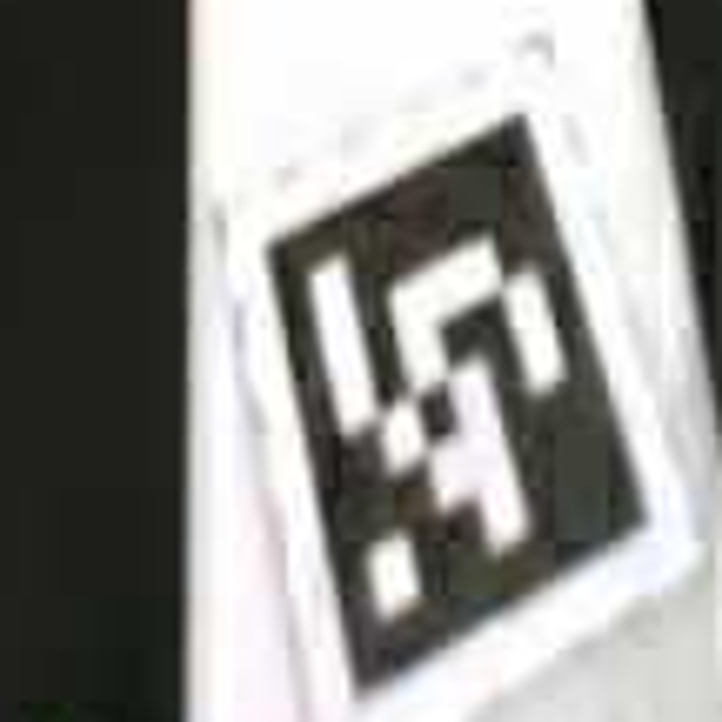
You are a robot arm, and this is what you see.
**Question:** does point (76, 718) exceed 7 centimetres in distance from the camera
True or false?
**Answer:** True.

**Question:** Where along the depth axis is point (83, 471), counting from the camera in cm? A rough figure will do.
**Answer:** Around 17 centimetres.

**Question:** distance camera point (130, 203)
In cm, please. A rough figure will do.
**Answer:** Around 19 centimetres.

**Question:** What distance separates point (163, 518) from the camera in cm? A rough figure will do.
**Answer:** Around 17 centimetres.

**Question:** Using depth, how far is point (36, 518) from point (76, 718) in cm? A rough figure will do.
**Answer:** Around 2 centimetres.

